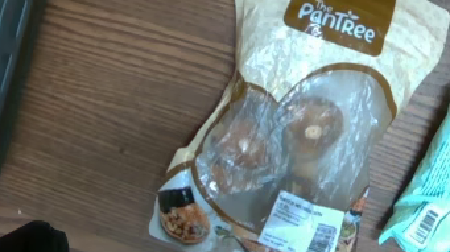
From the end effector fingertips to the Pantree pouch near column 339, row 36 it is 20.9 cm.
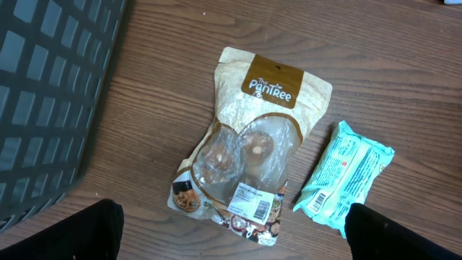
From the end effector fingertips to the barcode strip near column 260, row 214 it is 19.6 cm.
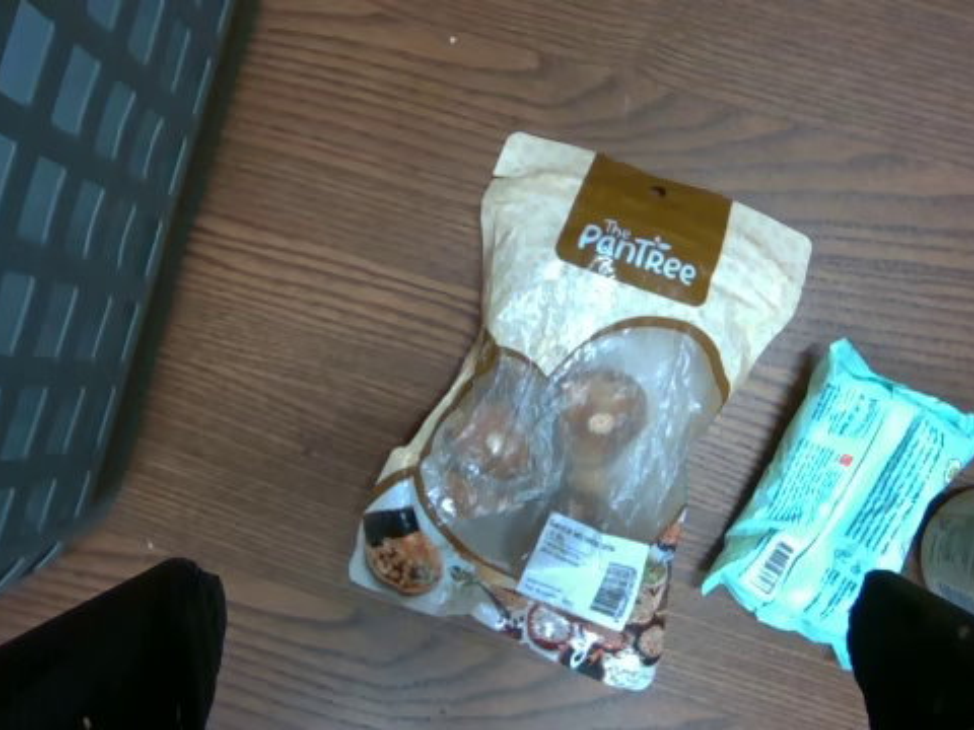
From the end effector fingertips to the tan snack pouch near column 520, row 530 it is 19.0 cm.
